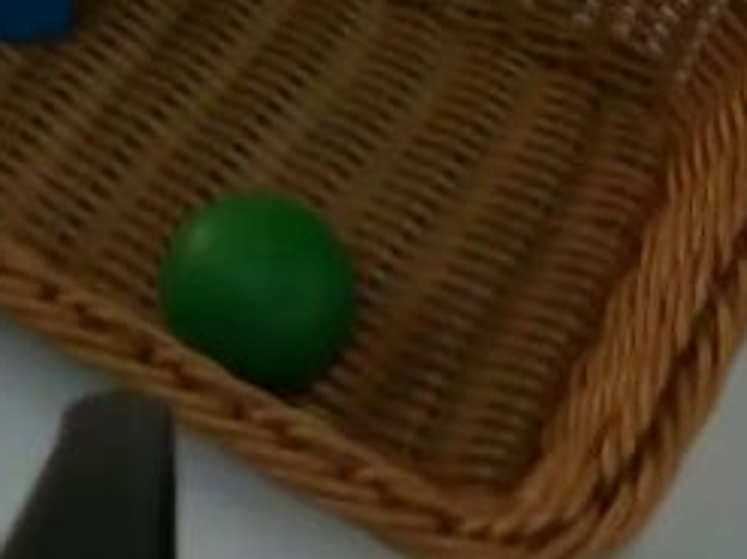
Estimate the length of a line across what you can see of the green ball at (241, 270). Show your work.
Actual size: about 4.6 cm
Edges: (178, 228), (349, 342)
Size in pixels = sqrt((349 - 178)^2 + (342 - 228)^2) = 206 px
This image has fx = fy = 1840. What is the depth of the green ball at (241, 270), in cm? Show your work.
Distance = focal length * actual size / size in pixels = 1840 * 4.6 / 206 = 41.1 cm
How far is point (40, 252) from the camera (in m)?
0.46
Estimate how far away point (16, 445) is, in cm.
42.8
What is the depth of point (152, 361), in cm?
37.7
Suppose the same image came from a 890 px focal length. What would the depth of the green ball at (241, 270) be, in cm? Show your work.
Distance = focal length * actual size / size in pixels = 890 * 4.6 / 206 = 19.9 cm
